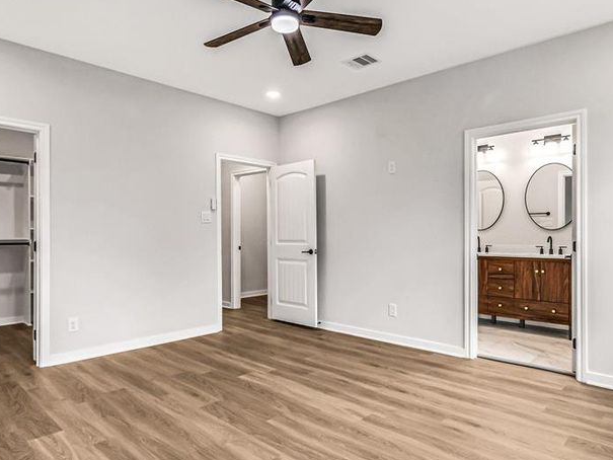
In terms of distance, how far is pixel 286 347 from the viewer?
429 centimetres

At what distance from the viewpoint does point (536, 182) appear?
5.45 m

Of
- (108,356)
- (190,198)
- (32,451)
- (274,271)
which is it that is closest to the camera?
(32,451)

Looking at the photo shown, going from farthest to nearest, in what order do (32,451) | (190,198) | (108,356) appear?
(190,198), (108,356), (32,451)

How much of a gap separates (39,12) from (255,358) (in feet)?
10.5

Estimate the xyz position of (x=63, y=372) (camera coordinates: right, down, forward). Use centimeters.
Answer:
(-204, 120, 351)

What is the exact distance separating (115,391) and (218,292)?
78.0 inches

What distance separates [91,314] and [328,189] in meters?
2.86

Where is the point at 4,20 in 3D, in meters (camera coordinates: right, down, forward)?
(-2.22, -1.53, 3.23)

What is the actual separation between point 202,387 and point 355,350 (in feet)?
5.36

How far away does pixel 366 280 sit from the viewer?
4677mm

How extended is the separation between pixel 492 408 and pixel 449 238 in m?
1.68

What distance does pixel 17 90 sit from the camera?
362 cm

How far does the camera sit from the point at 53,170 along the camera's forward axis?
375cm

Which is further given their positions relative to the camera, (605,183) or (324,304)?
(324,304)

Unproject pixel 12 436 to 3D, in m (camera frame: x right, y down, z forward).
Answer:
(-1.68, 1.19, 2.39)

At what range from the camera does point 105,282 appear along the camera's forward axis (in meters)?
4.05

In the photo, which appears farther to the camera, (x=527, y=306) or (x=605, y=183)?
(x=527, y=306)

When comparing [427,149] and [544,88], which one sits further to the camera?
[427,149]

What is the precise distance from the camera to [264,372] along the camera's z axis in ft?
11.5

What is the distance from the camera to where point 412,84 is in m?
4.33

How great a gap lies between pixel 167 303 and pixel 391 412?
9.11 ft

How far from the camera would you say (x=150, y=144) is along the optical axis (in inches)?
174
